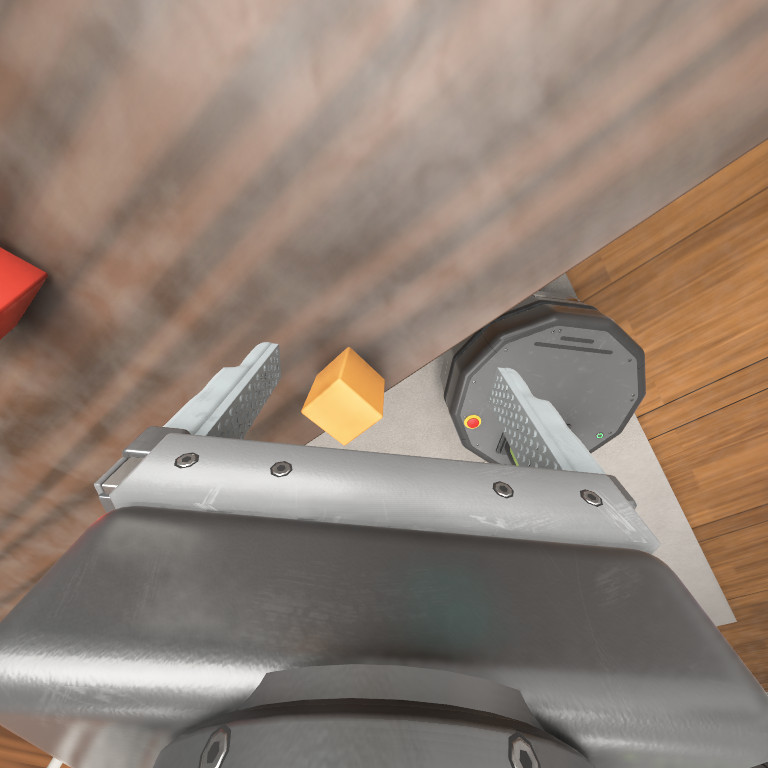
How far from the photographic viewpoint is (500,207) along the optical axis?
0.602 feet

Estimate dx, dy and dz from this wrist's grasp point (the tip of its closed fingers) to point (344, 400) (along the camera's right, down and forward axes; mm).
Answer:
(-27, 17, 33)

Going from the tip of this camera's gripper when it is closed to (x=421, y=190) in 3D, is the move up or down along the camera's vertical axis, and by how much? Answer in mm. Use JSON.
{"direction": "up", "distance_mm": 106}

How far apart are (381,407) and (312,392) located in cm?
4.9

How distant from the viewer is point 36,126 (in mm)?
170

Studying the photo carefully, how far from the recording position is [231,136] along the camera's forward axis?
0.558ft

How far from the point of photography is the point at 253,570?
1.97 inches

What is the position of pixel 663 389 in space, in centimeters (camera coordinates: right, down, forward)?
(100.1, 2.0, 111.8)

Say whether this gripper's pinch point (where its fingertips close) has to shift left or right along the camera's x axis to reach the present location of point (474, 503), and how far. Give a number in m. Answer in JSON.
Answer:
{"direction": "right", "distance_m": 0.018}

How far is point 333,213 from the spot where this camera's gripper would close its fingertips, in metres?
0.104

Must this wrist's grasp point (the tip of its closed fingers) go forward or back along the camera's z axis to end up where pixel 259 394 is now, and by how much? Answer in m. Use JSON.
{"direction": "back", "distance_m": 0.028}

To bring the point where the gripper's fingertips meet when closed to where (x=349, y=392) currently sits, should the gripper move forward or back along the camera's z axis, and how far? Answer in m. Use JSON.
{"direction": "forward", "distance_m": 0.030}

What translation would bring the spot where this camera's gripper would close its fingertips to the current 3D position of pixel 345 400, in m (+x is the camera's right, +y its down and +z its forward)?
(-0.026, 0.017, 0.033)

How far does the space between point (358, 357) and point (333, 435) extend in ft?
0.196

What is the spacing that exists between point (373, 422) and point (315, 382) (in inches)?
2.21

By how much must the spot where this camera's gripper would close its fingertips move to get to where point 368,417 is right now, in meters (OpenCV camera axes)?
(-0.012, 0.028, 0.039)

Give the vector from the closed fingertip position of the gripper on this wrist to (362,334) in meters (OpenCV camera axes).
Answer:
(-0.017, -0.030, 0.063)

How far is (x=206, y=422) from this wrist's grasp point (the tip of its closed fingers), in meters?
0.089

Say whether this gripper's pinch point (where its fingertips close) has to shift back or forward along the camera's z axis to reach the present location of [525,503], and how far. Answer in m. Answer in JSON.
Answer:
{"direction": "back", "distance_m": 0.095}

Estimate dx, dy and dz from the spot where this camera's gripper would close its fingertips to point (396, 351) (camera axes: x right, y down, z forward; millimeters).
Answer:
(8, -18, 69)
